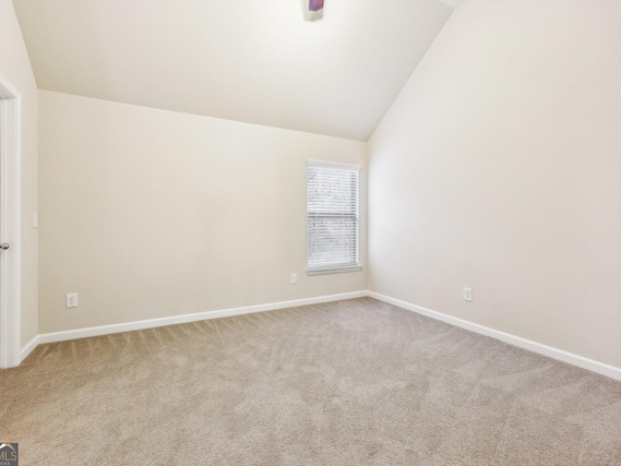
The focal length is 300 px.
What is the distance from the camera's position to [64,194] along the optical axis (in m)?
2.71

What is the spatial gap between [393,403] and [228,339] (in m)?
1.59

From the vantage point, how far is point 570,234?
2.41 meters

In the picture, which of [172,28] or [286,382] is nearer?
[286,382]

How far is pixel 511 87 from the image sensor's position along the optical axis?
2.75 metres

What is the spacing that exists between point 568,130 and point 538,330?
5.26ft

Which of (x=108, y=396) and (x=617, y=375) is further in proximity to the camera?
(x=617, y=375)

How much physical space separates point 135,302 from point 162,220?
873mm

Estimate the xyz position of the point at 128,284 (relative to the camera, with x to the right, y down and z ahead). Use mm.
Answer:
(-1845, 517, 2988)

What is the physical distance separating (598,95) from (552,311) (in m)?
1.63

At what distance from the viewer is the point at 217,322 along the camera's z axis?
3286 millimetres

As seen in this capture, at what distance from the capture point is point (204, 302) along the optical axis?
3382 millimetres

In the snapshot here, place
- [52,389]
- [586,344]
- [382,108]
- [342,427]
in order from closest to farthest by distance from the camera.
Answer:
[342,427] < [52,389] < [586,344] < [382,108]

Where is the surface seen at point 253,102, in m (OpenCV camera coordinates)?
(-0.65, -1.48, 3.40)

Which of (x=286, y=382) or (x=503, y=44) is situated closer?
(x=286, y=382)

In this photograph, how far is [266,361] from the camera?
234 centimetres

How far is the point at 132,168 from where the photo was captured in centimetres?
298

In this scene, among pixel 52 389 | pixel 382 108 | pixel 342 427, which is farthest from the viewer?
pixel 382 108

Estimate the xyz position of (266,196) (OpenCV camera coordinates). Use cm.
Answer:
(-55, -45, 374)

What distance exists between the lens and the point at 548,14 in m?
2.51

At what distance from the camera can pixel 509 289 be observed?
111 inches

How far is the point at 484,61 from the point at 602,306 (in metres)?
2.31

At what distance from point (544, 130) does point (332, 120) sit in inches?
87.9
